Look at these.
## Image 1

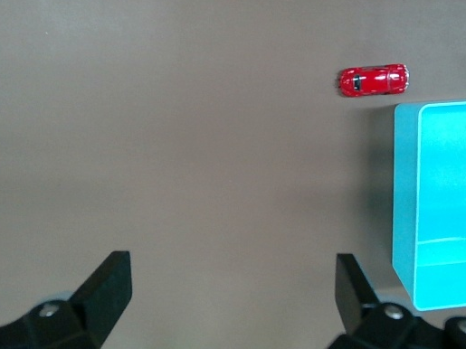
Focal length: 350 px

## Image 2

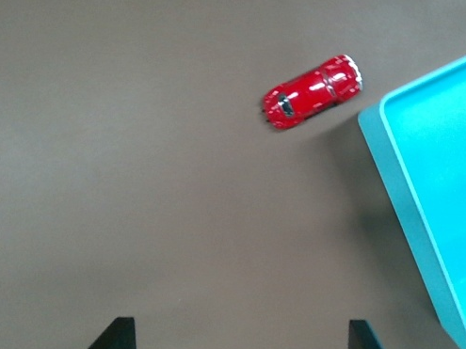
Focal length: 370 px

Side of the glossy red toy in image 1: right.
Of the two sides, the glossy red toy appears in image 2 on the right.
